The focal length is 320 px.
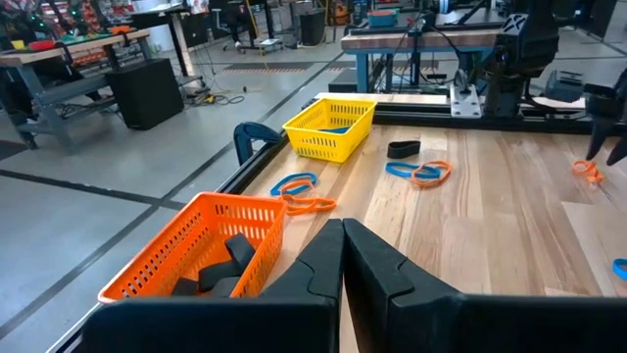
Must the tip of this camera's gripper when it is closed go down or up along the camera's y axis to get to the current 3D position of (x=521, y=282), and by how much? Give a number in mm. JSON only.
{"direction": "down", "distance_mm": 77}

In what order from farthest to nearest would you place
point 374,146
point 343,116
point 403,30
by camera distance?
point 403,30
point 343,116
point 374,146

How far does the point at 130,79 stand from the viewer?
2933mm

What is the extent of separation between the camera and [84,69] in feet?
10.533

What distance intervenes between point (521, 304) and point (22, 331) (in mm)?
1870

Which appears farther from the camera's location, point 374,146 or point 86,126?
point 86,126

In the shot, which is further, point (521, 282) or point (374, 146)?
point (374, 146)

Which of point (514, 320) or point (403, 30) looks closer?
point (514, 320)

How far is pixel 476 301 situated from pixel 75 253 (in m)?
2.140

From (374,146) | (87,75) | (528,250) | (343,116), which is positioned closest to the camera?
(528,250)

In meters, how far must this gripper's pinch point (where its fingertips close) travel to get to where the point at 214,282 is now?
0.232

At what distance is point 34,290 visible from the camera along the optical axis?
1.488 m

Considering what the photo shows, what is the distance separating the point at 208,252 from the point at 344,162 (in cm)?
25.2

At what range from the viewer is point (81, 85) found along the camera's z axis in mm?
2854

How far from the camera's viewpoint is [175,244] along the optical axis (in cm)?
32.4

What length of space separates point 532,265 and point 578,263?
43 millimetres

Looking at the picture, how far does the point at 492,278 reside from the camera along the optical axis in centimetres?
29.7

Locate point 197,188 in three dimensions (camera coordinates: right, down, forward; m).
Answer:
(-0.794, 0.065, 2.131)

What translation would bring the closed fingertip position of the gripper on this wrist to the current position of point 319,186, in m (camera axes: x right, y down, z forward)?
(-0.004, -0.008, 0.350)

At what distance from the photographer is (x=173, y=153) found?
8.671 ft

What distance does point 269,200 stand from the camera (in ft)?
1.115

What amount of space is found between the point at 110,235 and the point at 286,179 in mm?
1750

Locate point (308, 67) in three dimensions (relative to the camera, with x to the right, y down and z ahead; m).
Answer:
(-0.110, -1.656, 4.695)

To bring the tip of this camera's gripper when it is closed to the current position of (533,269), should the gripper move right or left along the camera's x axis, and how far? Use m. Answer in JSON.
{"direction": "right", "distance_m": 0.199}

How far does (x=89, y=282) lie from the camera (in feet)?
4.896

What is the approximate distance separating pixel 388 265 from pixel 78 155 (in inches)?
135.15

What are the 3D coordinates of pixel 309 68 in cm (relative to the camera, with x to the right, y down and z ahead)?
(-9.4, -161.9, 463.1)
